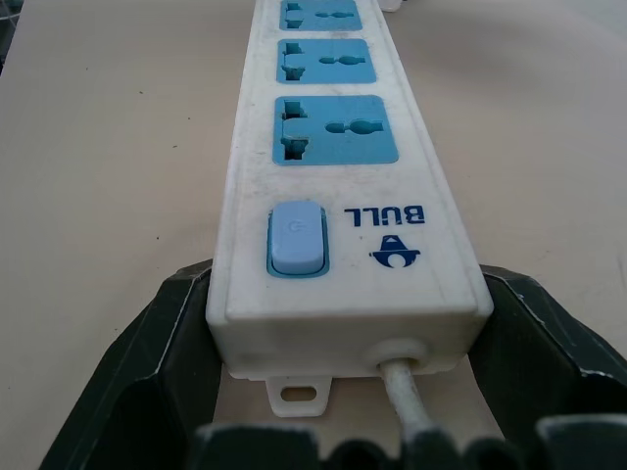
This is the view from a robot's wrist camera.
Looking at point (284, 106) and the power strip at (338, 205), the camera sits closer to the power strip at (338, 205).
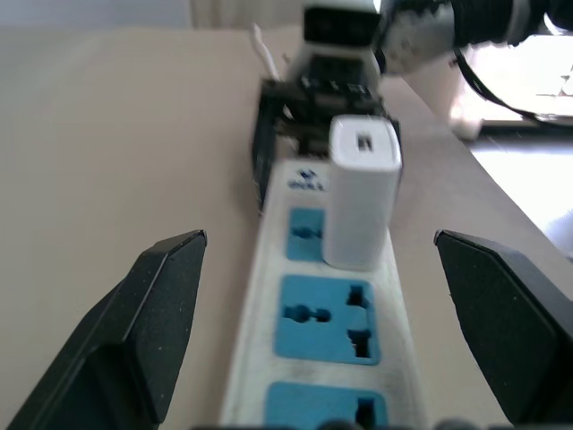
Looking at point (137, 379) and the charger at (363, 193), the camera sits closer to point (137, 379).
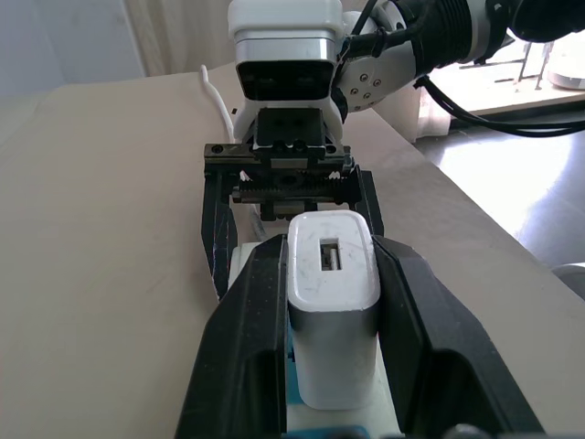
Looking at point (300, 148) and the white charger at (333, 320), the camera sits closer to the white charger at (333, 320).
